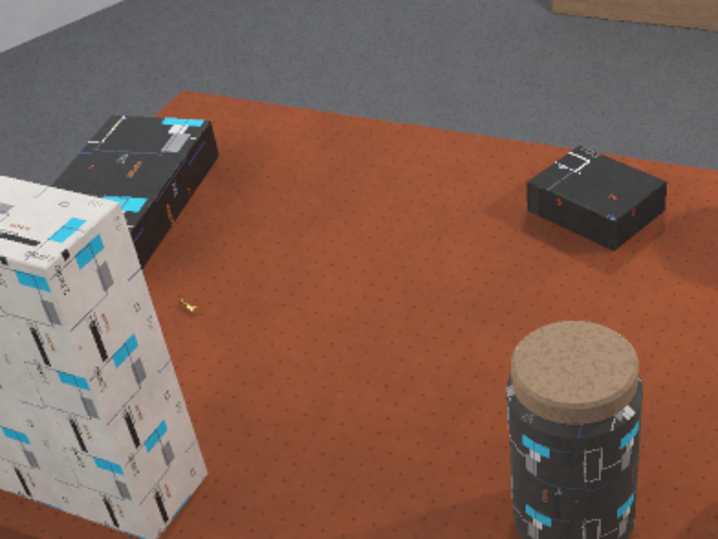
Need the farther of point (48, 173) and the jar @ (574, 440) from the camera. Use a full sentence.
In terms of distance to the camera, between point (48, 173) and the jar @ (574, 440) the larger belongs to point (48, 173).
What's the 3D distance the box @ (21, 336) to point (185, 459)? Use a full sentence.
The vector from the box @ (21, 336) to point (185, 459) has a length of 0.140 metres.
Work out how far the box @ (21, 336) is from the camera's viewpoint. Use a full sentence.
The box @ (21, 336) sits 0.581 metres from the camera.
In this picture, how far from the camera is point (185, 459)? Use a full sentence.
The distance between the camera and point (185, 459) comes out to 0.672 metres.
Estimate depth: point (521, 534). Use a full sentence.
In this image, the depth of point (521, 534) is roughly 0.617 metres.
Depth-wise, point (68, 171) or point (174, 338): which comes first? Use a full sentence.
Of the two, point (68, 171) and point (174, 338), the one nearest the camera is point (174, 338).
